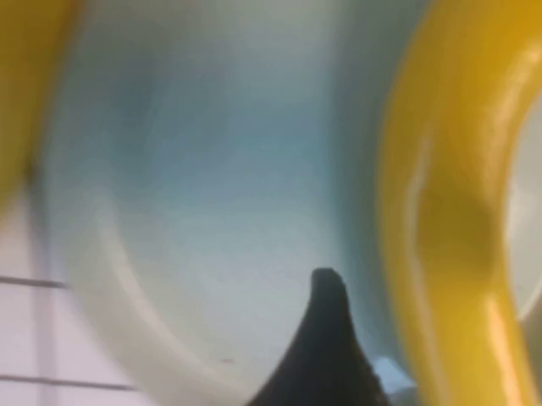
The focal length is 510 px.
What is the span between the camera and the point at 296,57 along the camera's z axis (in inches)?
6.21

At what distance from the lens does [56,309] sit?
0.182m

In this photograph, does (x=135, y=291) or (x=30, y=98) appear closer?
(x=30, y=98)

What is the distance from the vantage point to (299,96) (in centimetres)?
16.1

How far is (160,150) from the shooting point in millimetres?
163

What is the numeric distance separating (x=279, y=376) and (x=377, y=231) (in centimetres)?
11.4

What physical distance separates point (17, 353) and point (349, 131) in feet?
0.465

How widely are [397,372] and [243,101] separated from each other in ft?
0.371

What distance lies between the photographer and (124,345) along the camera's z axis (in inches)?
7.38

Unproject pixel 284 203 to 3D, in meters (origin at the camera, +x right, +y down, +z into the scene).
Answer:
(0.007, -0.002, 0.172)

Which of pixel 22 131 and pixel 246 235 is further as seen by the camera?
pixel 246 235

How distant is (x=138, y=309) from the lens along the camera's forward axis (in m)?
0.176

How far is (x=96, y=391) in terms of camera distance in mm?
192

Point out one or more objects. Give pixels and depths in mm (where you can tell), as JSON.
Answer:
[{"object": "plate", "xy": [212, 212], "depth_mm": 171}, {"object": "banana", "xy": [440, 220]}]

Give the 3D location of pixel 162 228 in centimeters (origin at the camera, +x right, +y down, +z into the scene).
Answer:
(-3.4, 0.7, 17.2)

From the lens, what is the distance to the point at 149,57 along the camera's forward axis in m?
0.148

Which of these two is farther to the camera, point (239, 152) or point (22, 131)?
point (239, 152)

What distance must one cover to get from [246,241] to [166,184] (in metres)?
0.033
